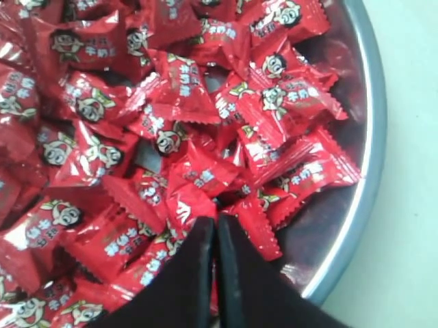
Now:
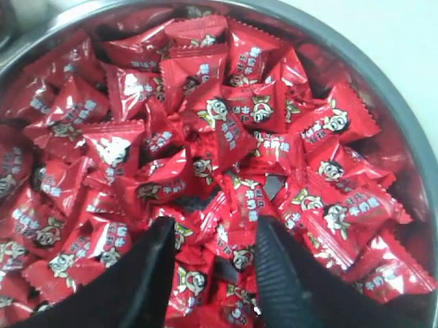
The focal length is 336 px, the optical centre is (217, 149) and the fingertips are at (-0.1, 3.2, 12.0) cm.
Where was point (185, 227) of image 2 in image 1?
[106, 96]
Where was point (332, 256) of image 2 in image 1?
[262, 144]
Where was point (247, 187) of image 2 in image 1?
[182, 62]
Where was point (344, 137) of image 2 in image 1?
[293, 31]
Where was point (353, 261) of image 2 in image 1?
[283, 142]
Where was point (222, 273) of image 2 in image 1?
[143, 162]
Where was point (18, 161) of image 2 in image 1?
out of view
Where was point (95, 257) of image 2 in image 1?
out of view
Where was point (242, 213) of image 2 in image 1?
[173, 85]
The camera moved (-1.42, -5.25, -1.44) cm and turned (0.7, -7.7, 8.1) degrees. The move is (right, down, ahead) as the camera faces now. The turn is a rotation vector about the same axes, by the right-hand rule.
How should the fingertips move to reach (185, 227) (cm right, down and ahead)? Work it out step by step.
Same point in image 1: (106, 96)
Lens distortion: small
With the camera's turn undone = (106, 96) rotated by (-0.7, 7.7, -8.1) degrees = (148, 114)
Parallax in y = 114 − 227 = -113 px
Pixels from centre = 114 − 149 = -35 px
Depth = (focal length × move down − pixels from centre × move ahead) / parallax = (336 × (-5.25) − (-35) × (-1.44)) / (-113) = (-1764 − 50.4) / (-113) = -1814.4 / (-113) = 16.1 cm
Right of the camera = (x − centre x) × depth / focal length = (185 − 217) × 16.1 / 336 = -1.5 cm
Down from the camera = (y − centre y) × depth / focal length = (227 − 149) × 16.1 / 336 = 3.7 cm
Offset = (right, down, depth) − fingertips = (-1.5, 3.7, 16.1) − (-0.1, 3.2, 12.0) = (-1.4, 0.5, 4.1) cm
Between the fingers? no
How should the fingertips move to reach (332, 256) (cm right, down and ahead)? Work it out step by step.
Same point in image 1: (262, 144)
Lens distortion: small
With the camera's turn undone = (262, 144) rotated by (-0.7, 7.7, -8.1) degrees = (308, 138)
Parallax in y = 138 − 256 = -118 px
Pixels from centre = 138 − 149 = -11 px
Depth = (focal length × move down − pixels from centre × move ahead) / parallax = (336 × (-5.25) − (-11) × (-1.44)) / (-118) = (-1764 − 15.84) / (-118) = -1779.84 / (-118) = 15.1 cm
Right of the camera = (x − centre x) × depth / focal length = (332 − 217) × 15.1 / 336 = 5.2 cm
Down from the camera = (y − centre y) × depth / focal length = (256 − 149) × 15.1 / 336 = 4.8 cm
Offset = (right, down, depth) − fingertips = (5.2, 4.8, 15.1) − (-0.1, 3.2, 12.0) = (5.3, 1.6, 3.1) cm
Between the fingers? no
